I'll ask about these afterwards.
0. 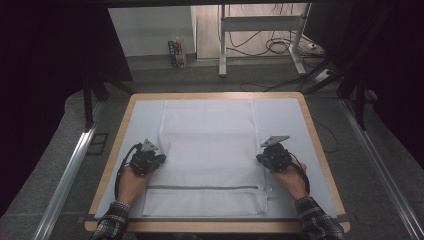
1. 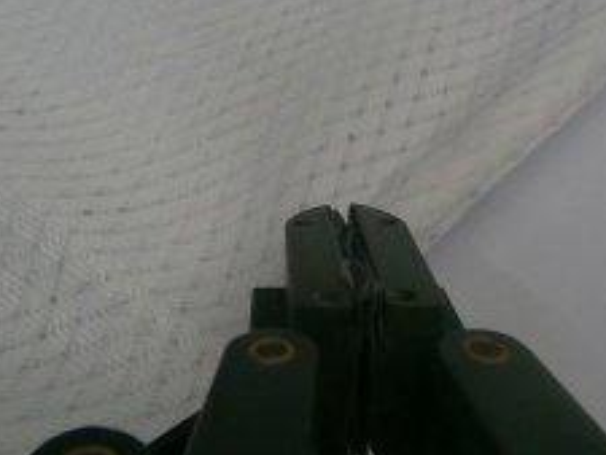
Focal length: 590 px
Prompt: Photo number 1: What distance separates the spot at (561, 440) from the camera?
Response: 5.7 cm

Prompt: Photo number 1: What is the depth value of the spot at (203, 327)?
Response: 11.9 cm

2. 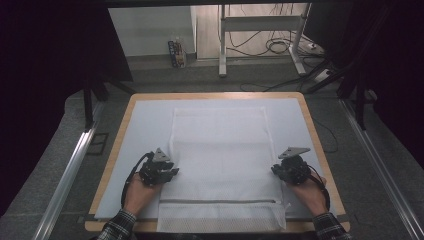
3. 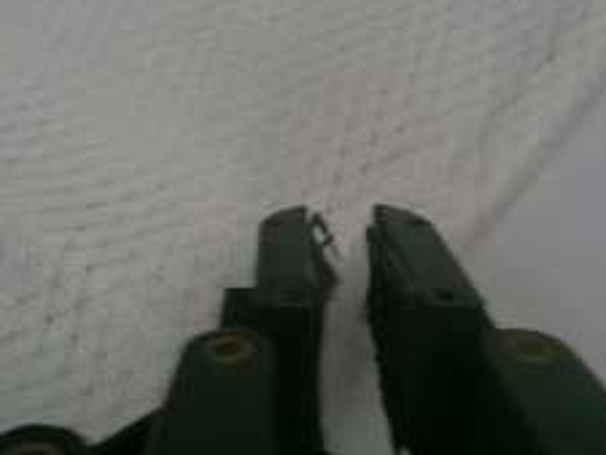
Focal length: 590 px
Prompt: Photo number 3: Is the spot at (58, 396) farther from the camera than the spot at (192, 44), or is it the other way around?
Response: the spot at (192, 44)

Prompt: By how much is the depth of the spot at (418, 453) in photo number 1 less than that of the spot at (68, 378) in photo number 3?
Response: 3.5 cm

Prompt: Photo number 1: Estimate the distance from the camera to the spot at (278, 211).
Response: 13.3 cm

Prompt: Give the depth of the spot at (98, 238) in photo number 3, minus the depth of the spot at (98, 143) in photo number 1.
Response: -2.5 cm

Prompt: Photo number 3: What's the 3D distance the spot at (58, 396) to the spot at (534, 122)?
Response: 12.0 cm

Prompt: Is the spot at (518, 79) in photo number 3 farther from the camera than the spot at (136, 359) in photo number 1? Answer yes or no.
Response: yes

